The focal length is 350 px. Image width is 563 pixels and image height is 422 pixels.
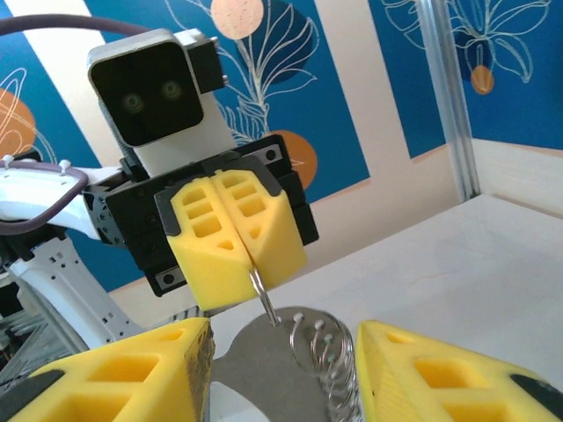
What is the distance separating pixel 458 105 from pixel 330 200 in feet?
1.195

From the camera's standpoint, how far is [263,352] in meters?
0.127

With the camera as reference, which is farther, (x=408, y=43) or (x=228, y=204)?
(x=408, y=43)

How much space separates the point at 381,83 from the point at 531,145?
0.321 metres

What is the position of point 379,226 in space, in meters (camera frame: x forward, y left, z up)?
(0.870, -0.251, -0.039)

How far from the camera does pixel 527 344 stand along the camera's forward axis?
442mm

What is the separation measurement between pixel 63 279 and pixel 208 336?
0.433 meters

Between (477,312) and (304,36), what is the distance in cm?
60.2

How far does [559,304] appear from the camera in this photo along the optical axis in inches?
18.79

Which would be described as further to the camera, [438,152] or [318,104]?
[438,152]

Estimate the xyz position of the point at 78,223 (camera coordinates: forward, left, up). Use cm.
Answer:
(33.4, 19.5, -1.2)

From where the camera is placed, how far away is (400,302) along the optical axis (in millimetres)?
597

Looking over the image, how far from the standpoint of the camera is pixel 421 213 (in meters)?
0.883

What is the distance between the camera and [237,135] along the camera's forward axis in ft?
2.436

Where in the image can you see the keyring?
(264, 299)

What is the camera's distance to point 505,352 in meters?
0.443

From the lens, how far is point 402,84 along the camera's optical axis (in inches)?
30.54
